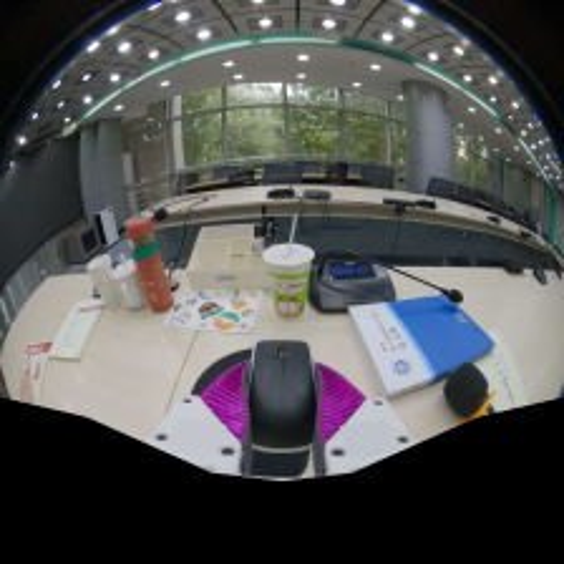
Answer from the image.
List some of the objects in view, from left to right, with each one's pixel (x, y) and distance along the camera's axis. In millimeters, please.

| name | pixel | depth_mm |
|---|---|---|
| white bottle | [132, 293] | 442 |
| red bottle | [139, 235] | 374 |
| black foam microphone cover | [162, 212] | 469 |
| colorful sticker sheet | [212, 310] | 475 |
| beige storage box | [222, 258] | 553 |
| green and white cup | [288, 268] | 364 |
| blue and white book | [411, 343] | 326 |
| black conference microphone | [454, 295] | 382 |
| black foam microphone cover | [454, 295] | 382 |

